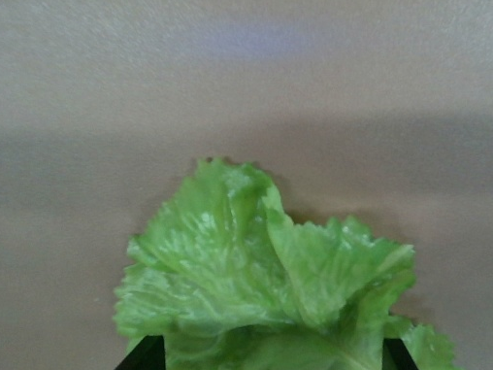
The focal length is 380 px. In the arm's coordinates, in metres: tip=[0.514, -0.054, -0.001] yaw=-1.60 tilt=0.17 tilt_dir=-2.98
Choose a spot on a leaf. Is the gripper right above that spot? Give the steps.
Leaf: at (279, 304)
Going straight down, the gripper lands at: (276, 346)
Offset right in the image: about 0.002 m
Offset up in the image: about 0.023 m
Image right, in the arm's axes = (cos(yaw), sin(yaw)) = (cos(-1.60), sin(-1.60)) = (-0.029, -1.000)
Image up, in the arm's axes = (-sin(yaw), cos(yaw)) = (1.000, -0.029)
Move = offset right * image right + offset up * image up = 0.002 * (-0.029, -1.000) + 0.023 * (1.000, -0.029) = (0.023, -0.003) m
New position = tip + move = (0.514, -0.054) + (0.023, -0.003) = (0.537, -0.057) m
Length of the move = sqrt(0.023^2 + (-0.003)^2) = 0.023 m
Lined up (within 0.02 m)? 0.023 >= 0.02, so no
